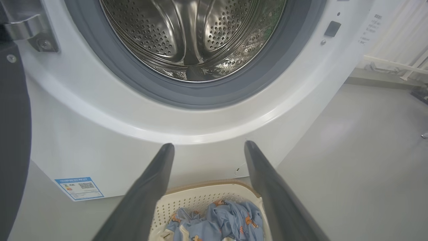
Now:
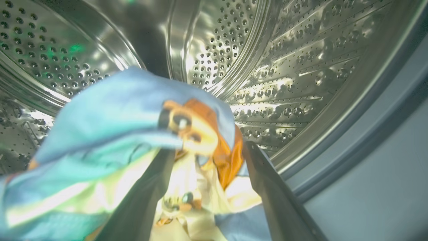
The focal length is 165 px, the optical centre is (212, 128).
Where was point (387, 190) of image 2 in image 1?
[272, 54]
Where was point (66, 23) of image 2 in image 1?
out of view
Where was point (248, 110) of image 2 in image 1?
[241, 59]
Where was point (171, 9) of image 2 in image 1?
out of view
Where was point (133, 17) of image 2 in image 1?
out of view
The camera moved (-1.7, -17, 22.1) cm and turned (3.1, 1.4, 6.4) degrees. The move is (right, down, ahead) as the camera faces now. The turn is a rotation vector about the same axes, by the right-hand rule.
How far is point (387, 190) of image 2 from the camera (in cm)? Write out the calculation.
In image 1: (272, 54)
Lens distortion: too large to triangulate
Estimated depth ≈ 9.2 cm
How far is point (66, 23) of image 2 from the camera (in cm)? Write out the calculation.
In image 1: out of view, so can't triangulate
Estimated depth ≈ 24.0 cm
